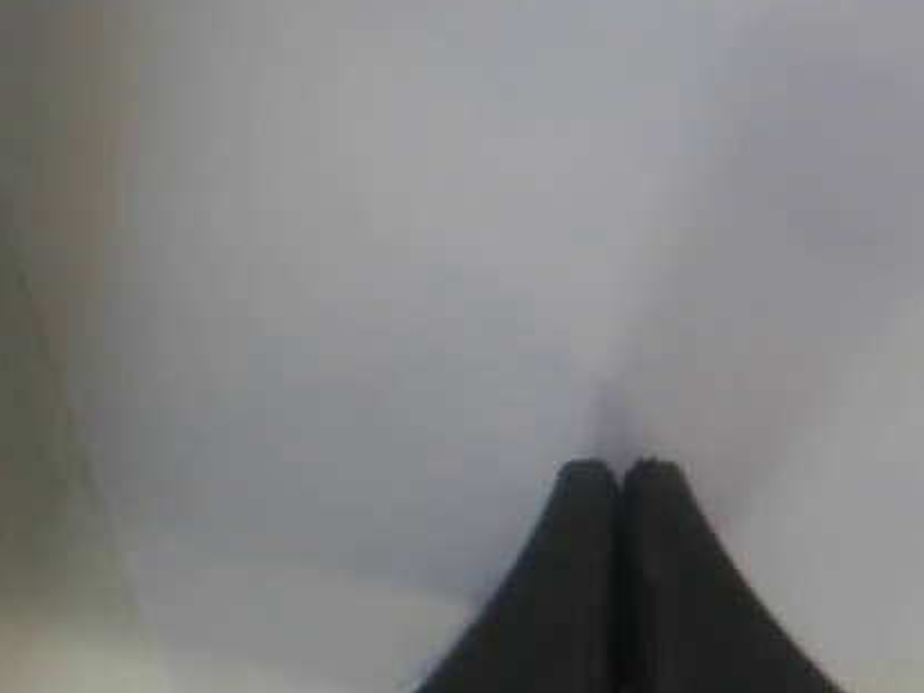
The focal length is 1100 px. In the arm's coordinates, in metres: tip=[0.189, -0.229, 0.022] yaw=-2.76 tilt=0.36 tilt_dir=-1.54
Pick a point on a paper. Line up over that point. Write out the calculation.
Paper: pixel (673, 97)
Spot straight below the gripper: (610, 533)
Gap right in the picture ≈ 0.007 m
Gap up in the picture ≈ 0.049 m
Picture right, in the arm's axes = (cos(yaw), sin(yaw)) = (cos(-2.76), sin(-2.76)) = (-0.928, -0.372)
Picture up, in the arm's axes = (-sin(yaw), cos(yaw)) = (0.372, -0.928)
Move = gap right × picture right + gap up × picture up = 0.007 × (-0.928, -0.372) + 0.049 × (0.372, -0.928) = (0.012, -0.048) m
Goal = tip + move = (0.189, -0.229) + (0.012, -0.048) = (0.201, -0.277) m
Length of the move = √(0.012² + (-0.048)²) = 0.049 m
Lined up already (within 0.02 m)? 0.049 ≥ 0.02, so no
